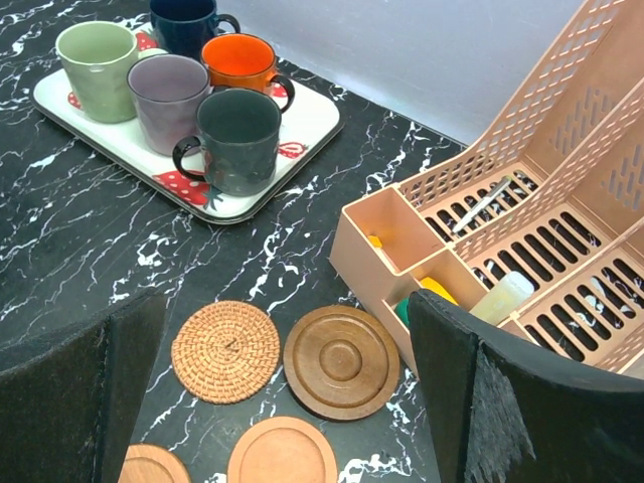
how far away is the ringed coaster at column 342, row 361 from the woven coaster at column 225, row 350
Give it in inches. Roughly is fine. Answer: Best guess: 4 inches.
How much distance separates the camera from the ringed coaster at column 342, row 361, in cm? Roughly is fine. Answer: Depth: 41 centimetres.
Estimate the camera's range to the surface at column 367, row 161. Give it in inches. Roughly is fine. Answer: Close to 22 inches.
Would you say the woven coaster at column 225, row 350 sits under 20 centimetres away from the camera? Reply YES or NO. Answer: NO
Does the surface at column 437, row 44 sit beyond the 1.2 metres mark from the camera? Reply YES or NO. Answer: NO
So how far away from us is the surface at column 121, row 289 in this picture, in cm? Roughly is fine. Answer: Around 43 centimetres.
